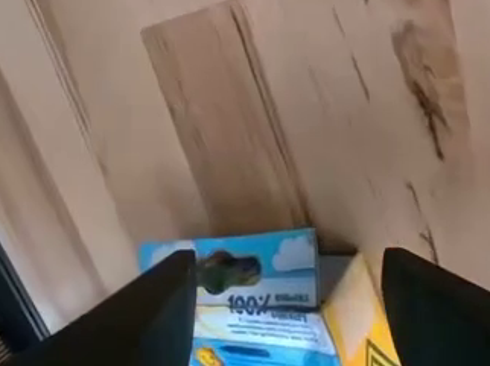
Is the fingertip distance to the small Crayola box @ x=257, y=268 shorter than 4 cm?
(A) Yes (B) No
Answer:
A
